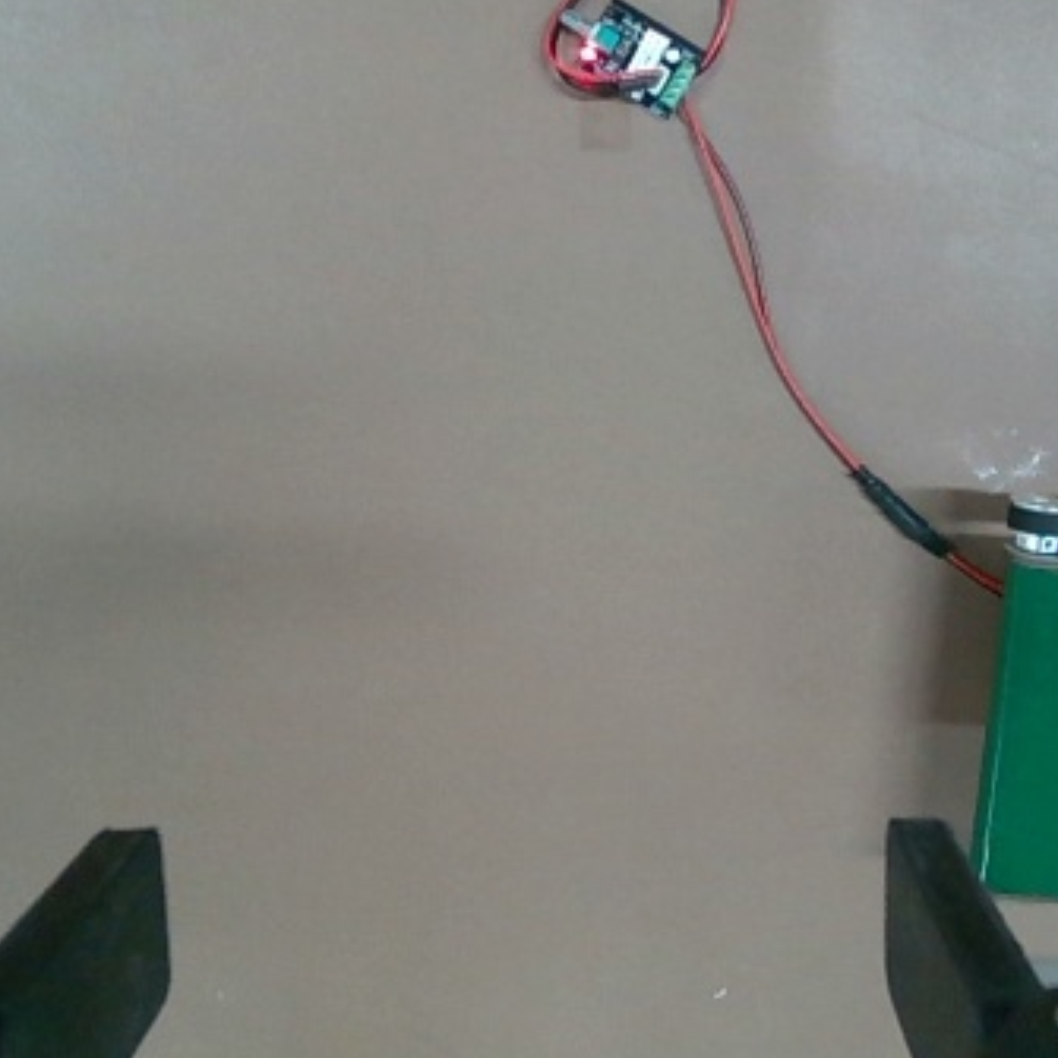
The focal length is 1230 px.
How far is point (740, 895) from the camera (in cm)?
61.3
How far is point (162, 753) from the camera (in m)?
0.59
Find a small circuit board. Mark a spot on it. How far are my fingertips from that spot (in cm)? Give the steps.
Where the fingertips would meet: at (533, 852), depth: about 16.4 cm
Small circuit board: at (623, 42), depth: about 54.4 cm
Forward = object depth - fingertip depth = 54.4 - 16.4 = 38.0 cm
Right of the fingertips: about 1.6 cm
Down from the fingertips: about -21.6 cm
Distance = sqrt(forward^2 + right^2 + down^2) = sqrt(38.0^2 + 1.6^2 + (-21.6)^2) = 43.7 cm
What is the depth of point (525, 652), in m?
0.59
